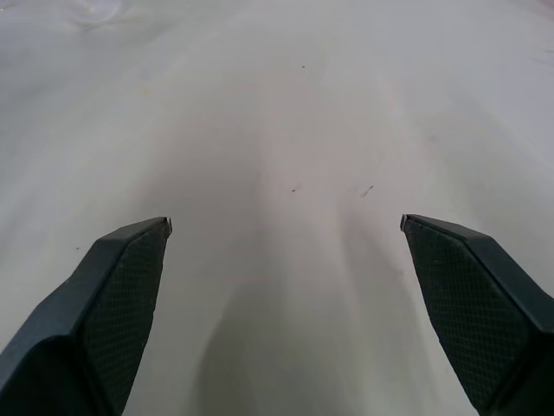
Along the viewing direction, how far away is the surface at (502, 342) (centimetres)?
6.2cm
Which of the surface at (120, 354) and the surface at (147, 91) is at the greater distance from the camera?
The surface at (147, 91)
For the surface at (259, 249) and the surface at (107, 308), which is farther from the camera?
The surface at (259, 249)
